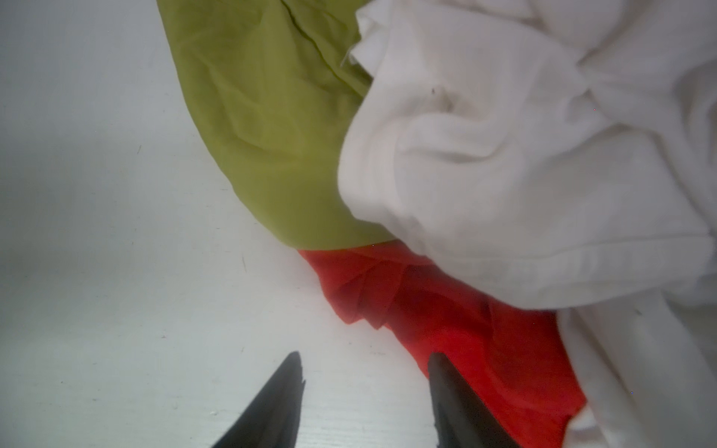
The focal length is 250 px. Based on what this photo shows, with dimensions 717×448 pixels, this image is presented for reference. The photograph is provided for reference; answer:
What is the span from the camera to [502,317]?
0.107 m

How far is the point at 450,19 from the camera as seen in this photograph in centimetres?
6.5

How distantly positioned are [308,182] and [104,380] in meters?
0.186

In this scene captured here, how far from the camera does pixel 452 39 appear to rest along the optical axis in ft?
0.215

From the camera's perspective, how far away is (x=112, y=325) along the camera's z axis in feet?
0.527

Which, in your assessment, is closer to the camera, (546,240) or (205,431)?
(546,240)

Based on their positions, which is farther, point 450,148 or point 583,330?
point 583,330

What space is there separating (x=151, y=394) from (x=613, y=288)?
0.237m

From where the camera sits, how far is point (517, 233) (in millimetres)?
76

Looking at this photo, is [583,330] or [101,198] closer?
[583,330]

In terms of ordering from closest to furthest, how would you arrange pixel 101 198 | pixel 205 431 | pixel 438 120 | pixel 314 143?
pixel 438 120
pixel 314 143
pixel 205 431
pixel 101 198

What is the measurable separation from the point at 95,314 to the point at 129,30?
188mm

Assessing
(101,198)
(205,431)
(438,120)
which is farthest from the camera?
(101,198)

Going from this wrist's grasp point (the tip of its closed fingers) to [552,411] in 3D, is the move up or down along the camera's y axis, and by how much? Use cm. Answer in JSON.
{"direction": "down", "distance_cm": 2.8}

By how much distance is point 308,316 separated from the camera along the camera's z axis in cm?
15.4

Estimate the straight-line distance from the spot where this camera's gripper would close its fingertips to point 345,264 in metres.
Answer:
0.038

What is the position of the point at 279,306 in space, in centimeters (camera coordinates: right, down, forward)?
(-5.1, 4.9, 15.6)

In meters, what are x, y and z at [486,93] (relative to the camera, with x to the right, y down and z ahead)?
(0.034, -0.033, 0.069)

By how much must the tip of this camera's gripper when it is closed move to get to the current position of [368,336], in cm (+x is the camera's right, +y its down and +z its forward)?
(0.5, 1.4, 5.6)

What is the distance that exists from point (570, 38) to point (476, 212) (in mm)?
46

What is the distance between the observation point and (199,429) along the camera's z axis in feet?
0.494

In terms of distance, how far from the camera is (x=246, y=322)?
0.511ft

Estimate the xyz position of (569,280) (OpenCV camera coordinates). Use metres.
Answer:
(0.065, 0.017, 0.079)

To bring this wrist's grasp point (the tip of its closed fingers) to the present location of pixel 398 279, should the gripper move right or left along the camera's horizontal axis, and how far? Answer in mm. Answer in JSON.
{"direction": "right", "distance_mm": 17}

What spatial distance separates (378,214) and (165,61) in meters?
0.199

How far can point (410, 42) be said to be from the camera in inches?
3.07

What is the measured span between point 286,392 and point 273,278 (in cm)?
9.1
